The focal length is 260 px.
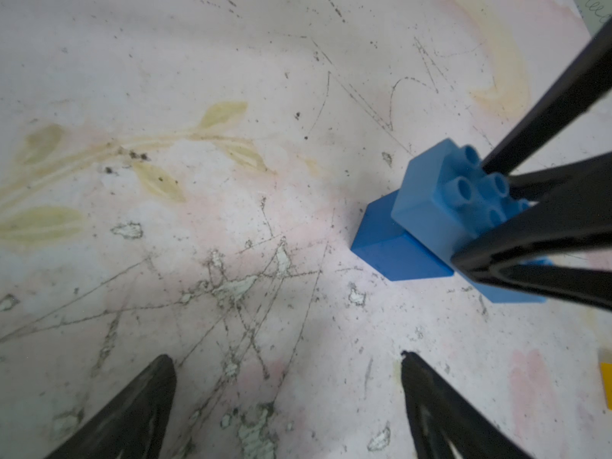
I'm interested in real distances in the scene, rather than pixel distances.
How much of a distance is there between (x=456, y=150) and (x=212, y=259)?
108mm

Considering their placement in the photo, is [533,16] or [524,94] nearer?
[524,94]

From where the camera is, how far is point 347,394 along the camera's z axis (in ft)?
0.41

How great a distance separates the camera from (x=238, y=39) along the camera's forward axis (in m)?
0.14

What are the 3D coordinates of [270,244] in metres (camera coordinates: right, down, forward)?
(-0.018, 0.007, 0.125)

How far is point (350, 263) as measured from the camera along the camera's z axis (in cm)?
14.3

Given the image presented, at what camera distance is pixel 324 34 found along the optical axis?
174mm

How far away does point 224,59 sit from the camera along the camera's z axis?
135 mm

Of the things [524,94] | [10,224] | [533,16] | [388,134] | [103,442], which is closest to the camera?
[103,442]

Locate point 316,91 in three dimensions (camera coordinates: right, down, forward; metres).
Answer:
(0.006, -0.081, 0.159)

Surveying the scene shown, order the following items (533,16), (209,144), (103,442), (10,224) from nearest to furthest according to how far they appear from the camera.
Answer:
(103,442)
(10,224)
(209,144)
(533,16)

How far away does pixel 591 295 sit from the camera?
8.0cm

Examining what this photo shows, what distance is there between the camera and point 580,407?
0.20m

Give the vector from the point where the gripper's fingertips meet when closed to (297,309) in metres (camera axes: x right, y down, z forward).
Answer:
(0.002, -0.012, 0.028)

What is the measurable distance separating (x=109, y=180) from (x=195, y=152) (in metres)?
0.04

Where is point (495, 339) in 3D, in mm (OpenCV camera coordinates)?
(124, 68, 181)

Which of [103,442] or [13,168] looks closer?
[103,442]

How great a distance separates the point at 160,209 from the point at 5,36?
8.8 centimetres

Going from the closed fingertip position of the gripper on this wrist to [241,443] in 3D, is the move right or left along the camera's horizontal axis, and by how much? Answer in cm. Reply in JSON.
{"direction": "left", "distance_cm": 1.9}

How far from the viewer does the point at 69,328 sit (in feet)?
0.28

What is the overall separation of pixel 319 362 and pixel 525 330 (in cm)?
16.7

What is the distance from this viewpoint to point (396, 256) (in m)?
0.13

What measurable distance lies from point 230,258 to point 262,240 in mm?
18

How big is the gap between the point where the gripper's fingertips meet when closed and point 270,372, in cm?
2.1

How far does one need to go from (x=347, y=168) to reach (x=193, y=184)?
0.289 feet

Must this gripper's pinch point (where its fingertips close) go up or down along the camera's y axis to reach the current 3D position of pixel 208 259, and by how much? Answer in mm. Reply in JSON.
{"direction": "up", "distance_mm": 36}
